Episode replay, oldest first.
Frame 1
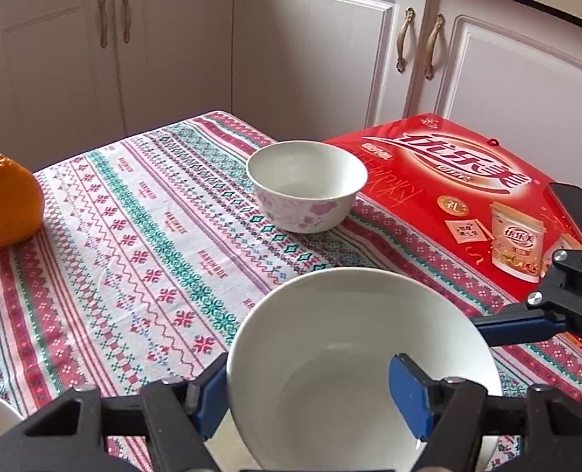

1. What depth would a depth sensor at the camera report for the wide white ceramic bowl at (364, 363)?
6.7 inches
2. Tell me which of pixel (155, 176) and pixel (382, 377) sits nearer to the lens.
Pixel (382, 377)
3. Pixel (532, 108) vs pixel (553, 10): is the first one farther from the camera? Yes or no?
Yes
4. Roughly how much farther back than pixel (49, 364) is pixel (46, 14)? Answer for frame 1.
18.3 inches
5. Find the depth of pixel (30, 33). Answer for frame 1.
27.9 inches
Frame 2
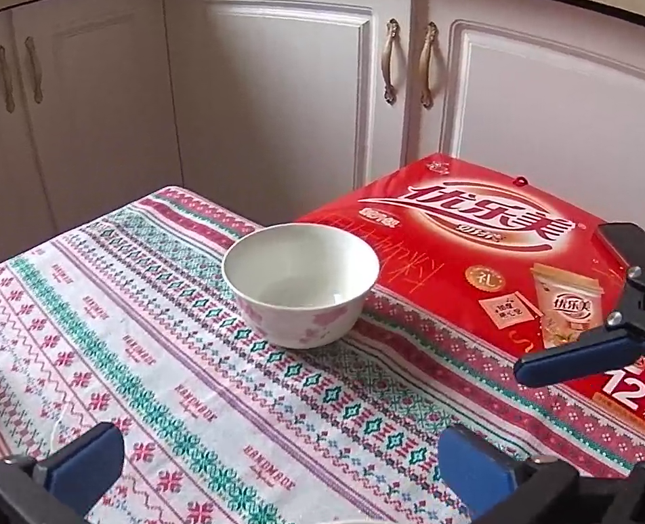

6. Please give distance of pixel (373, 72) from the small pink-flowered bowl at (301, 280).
21.0 inches
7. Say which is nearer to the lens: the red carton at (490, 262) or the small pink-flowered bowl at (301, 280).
The small pink-flowered bowl
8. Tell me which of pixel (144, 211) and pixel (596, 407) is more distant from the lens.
Pixel (144, 211)
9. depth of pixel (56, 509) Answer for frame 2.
2.8 inches
